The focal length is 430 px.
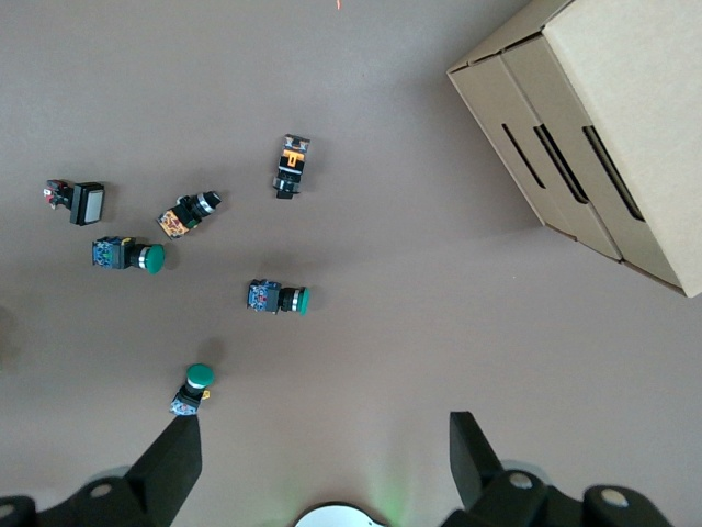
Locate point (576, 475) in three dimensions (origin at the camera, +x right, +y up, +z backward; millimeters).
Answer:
(382, -361, -720)

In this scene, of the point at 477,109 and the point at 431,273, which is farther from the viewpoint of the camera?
the point at 431,273

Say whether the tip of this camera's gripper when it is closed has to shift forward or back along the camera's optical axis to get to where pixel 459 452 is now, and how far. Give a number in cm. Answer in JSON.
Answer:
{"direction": "back", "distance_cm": 2.8}

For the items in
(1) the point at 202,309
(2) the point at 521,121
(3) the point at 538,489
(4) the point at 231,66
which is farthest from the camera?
(1) the point at 202,309

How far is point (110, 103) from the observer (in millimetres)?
501

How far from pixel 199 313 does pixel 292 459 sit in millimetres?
286

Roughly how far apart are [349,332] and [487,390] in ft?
0.785

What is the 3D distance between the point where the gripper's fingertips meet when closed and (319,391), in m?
0.498

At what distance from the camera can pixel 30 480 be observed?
66.6cm

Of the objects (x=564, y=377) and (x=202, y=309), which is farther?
(x=564, y=377)

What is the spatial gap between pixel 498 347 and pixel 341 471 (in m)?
0.325

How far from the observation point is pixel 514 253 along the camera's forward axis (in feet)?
1.924

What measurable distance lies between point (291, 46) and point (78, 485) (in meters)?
0.735

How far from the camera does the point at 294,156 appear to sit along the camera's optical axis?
49.8 centimetres

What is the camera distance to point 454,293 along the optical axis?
0.602 metres

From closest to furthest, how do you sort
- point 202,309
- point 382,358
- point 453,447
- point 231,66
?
1. point 453,447
2. point 231,66
3. point 202,309
4. point 382,358

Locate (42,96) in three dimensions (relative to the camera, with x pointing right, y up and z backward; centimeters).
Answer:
(-36.6, 19.9, -49.4)

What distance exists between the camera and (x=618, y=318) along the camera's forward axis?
2.057 feet

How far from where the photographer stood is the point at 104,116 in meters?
0.505

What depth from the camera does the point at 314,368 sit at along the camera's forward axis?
629 mm

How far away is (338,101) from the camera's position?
513 mm

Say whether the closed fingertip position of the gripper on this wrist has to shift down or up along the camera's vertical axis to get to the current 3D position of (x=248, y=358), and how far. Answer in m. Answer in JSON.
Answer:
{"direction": "down", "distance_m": 0.076}

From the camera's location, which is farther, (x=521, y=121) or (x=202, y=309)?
(x=202, y=309)

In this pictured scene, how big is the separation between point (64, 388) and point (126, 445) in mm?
129

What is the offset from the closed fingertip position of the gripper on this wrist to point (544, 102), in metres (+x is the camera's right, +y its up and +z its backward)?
(0.162, 0.188, -0.169)

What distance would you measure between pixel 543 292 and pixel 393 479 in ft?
1.281

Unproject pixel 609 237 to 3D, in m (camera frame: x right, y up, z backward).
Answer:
(0.244, 0.026, -0.402)
